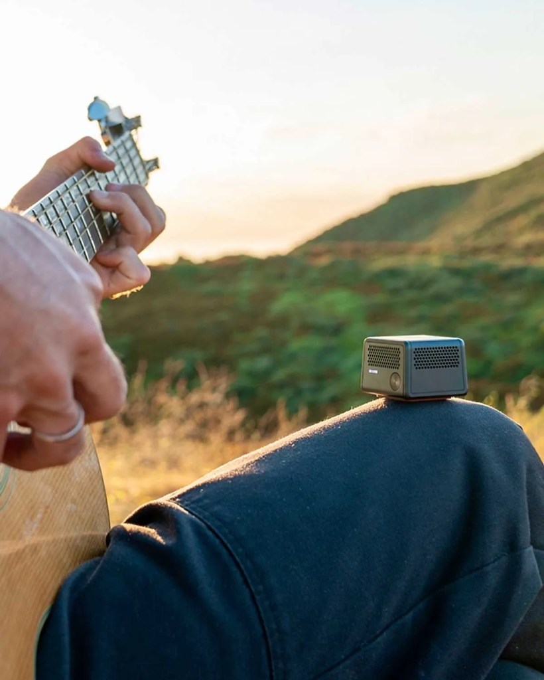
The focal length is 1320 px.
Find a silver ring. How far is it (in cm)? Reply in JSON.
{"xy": [64, 433], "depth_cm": 58.1}
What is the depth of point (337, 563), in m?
0.685
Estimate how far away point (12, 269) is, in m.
0.563
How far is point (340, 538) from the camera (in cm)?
68.9
